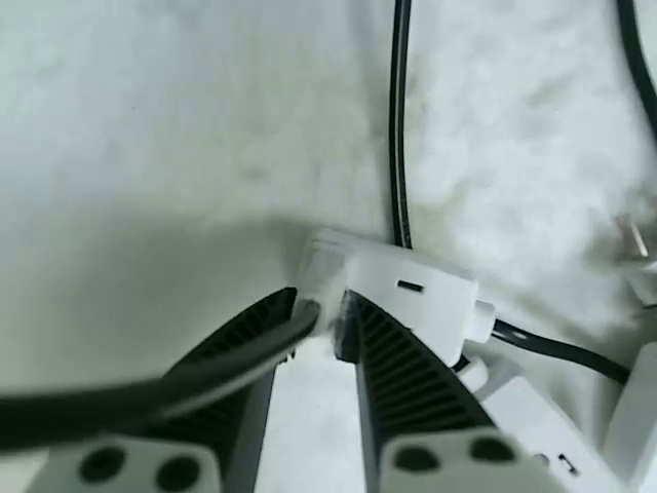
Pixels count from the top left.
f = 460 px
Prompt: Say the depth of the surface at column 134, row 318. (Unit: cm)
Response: I'd say 14.1 cm.

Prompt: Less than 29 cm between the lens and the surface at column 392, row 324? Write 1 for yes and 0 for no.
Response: 1

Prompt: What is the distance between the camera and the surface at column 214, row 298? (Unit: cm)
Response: Its depth is about 14.1 cm.

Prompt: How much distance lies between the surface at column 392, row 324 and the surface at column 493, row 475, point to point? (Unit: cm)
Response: Looks like 5.0 cm.

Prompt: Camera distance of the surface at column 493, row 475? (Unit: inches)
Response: Maybe 2.9 in.

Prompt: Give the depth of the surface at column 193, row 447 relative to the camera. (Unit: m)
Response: Roughly 0.078 m.

